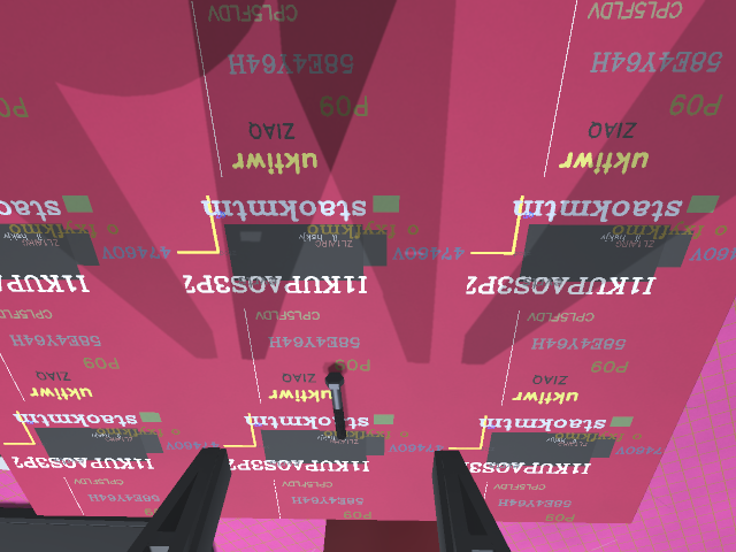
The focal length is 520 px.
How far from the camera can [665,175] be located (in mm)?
113

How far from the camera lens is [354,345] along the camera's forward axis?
5.54 inches

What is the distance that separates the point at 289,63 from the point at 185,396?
0.327ft

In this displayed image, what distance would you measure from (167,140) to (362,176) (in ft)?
0.139

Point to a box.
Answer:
(362, 245)

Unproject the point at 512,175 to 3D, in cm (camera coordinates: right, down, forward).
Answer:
(3.2, -2.2, 11.3)

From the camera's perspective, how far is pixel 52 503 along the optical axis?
18.3 centimetres

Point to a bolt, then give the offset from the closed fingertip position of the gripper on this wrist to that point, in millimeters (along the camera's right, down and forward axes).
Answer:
(337, 401), offset (1, -11, 15)

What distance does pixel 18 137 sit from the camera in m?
0.111

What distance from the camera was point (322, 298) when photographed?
5.21 inches

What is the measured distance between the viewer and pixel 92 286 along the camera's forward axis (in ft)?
0.433

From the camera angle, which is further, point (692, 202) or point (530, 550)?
point (530, 550)

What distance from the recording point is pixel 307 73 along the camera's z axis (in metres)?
0.103

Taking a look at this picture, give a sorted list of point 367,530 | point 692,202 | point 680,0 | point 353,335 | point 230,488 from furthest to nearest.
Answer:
point 367,530
point 230,488
point 353,335
point 692,202
point 680,0

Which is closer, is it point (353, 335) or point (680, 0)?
point (680, 0)

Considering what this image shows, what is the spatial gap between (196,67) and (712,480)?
27.8 centimetres

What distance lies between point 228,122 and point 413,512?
0.470 ft

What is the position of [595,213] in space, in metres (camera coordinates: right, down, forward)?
(0.052, -0.014, 0.118)

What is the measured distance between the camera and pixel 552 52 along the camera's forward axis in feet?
0.327
